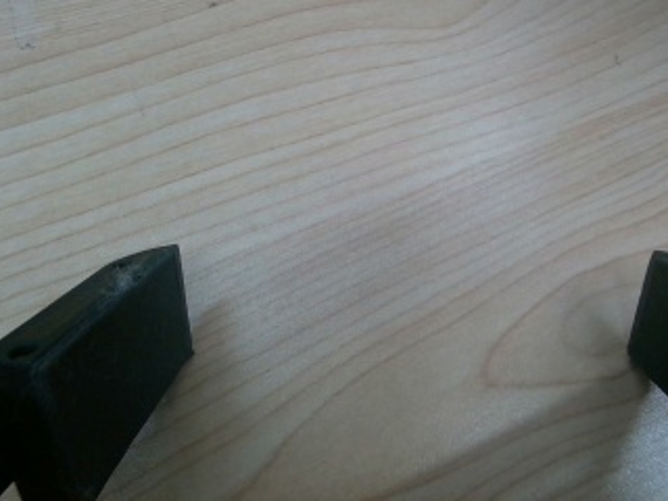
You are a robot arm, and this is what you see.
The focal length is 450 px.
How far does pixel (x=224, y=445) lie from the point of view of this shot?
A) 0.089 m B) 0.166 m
A
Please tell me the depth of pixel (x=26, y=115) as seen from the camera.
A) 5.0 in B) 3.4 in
A
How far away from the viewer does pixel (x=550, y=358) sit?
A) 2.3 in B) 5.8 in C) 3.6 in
C
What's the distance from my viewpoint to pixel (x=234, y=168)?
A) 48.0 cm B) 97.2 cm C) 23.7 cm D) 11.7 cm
D
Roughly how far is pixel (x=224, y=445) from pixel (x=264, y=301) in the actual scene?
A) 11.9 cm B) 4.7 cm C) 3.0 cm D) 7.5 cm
C
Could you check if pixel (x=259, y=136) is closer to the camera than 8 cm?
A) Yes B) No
B
